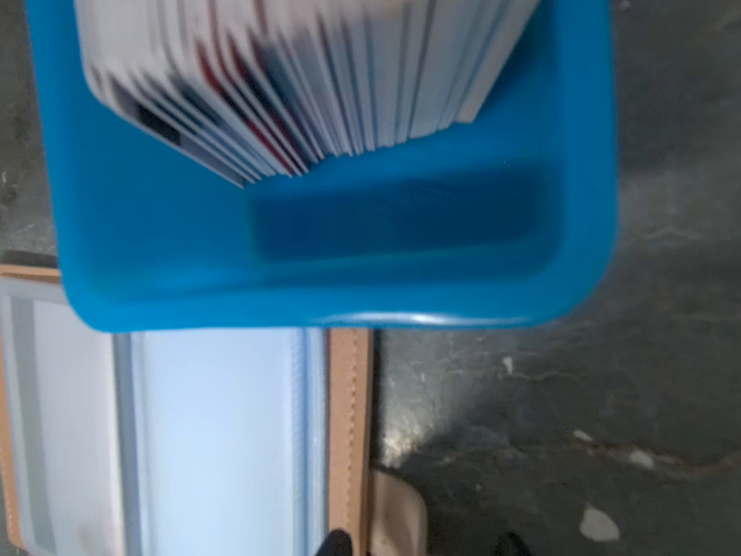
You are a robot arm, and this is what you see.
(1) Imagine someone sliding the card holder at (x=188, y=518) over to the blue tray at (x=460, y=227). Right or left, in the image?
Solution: right
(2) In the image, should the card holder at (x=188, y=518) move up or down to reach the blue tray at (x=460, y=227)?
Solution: up
